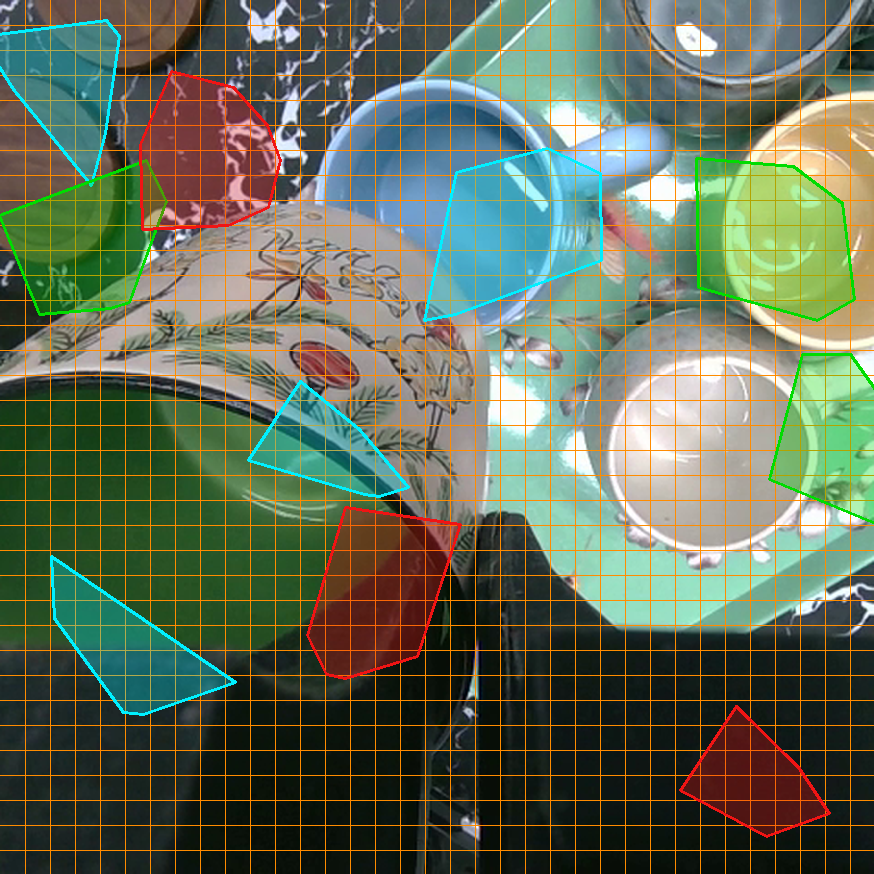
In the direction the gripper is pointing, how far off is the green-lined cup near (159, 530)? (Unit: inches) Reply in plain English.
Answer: Roughly 0.5 inches.
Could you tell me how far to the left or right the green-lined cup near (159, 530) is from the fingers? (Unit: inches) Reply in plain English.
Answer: My estimate is 3.0 inches left.
